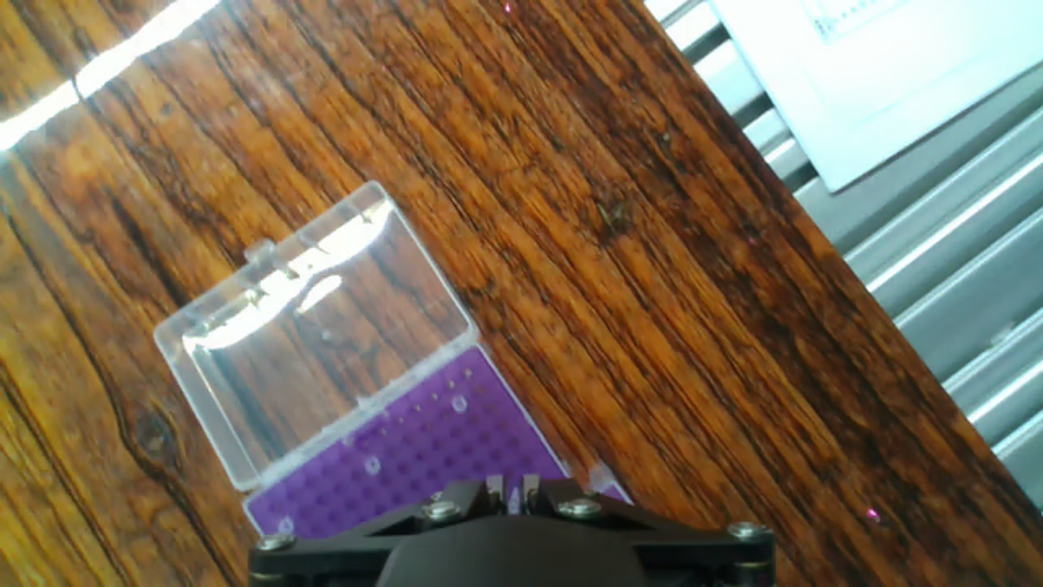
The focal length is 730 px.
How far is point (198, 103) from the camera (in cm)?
36.5
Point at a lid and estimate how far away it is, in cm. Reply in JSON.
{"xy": [318, 353], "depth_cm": 35.9}
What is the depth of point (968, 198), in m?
0.361
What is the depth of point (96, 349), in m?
0.363
